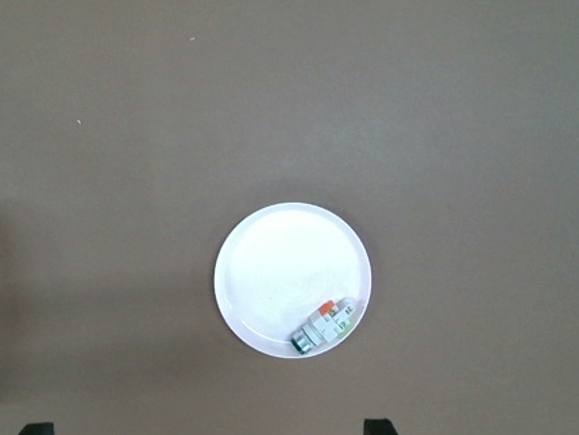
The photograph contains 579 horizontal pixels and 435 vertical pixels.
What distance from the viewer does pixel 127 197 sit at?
0.62 meters

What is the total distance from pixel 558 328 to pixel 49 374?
0.62 m

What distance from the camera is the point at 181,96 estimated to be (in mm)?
617

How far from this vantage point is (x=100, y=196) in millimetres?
615

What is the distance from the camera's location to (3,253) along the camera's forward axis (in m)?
0.61

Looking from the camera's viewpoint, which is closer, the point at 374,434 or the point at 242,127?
the point at 374,434

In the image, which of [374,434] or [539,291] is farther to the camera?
[539,291]

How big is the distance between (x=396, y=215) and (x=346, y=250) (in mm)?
73

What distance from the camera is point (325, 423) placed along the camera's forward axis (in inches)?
25.13

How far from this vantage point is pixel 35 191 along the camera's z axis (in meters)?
0.61

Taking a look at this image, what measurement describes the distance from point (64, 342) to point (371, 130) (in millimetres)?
454

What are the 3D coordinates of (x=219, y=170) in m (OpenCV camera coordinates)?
(-0.085, -0.055, 0.623)

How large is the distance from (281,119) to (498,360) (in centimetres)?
39.2

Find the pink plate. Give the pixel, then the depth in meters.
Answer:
(276, 264), 0.626 meters

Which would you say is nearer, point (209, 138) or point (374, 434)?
point (374, 434)

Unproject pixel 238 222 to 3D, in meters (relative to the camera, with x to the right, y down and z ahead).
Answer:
(-0.062, 0.006, 0.626)

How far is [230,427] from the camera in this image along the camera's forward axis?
0.63 metres

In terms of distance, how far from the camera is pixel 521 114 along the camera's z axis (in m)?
0.64
